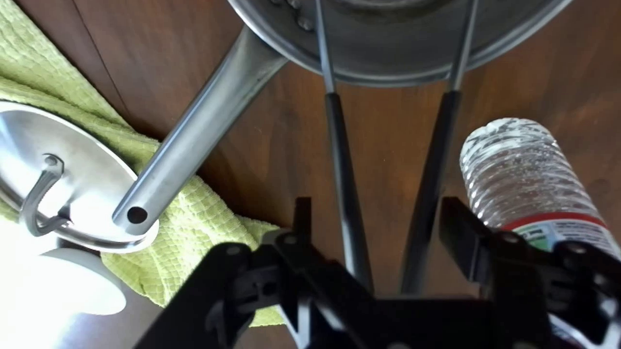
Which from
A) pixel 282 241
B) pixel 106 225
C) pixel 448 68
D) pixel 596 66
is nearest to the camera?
pixel 282 241

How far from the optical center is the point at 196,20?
244mm

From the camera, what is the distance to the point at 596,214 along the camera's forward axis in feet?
0.623

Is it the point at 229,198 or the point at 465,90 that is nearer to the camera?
the point at 465,90

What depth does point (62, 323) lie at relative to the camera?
641 mm

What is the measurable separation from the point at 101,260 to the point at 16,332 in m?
0.448

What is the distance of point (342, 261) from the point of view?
1.359 feet

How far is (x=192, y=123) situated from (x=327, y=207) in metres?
0.195

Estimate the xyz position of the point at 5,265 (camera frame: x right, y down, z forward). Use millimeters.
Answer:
(-454, 132, 526)

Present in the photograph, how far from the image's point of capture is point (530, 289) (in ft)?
0.294

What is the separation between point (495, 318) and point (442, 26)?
154 millimetres

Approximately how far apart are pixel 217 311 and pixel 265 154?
237mm

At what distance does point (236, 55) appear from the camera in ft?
0.556

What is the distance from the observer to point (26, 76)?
289 mm

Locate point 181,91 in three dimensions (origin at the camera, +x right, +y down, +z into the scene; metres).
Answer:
(-0.105, -0.068, 0.284)

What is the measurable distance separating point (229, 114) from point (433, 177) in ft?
0.349

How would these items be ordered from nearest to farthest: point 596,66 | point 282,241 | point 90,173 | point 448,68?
point 282,241, point 448,68, point 596,66, point 90,173

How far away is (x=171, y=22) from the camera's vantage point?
0.247m

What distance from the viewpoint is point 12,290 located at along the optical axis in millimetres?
578

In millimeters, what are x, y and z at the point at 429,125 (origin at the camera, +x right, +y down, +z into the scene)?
(92, -40, 281)

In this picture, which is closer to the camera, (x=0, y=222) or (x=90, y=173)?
(x=90, y=173)

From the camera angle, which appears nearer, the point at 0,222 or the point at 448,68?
the point at 448,68

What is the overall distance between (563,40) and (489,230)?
17.4cm
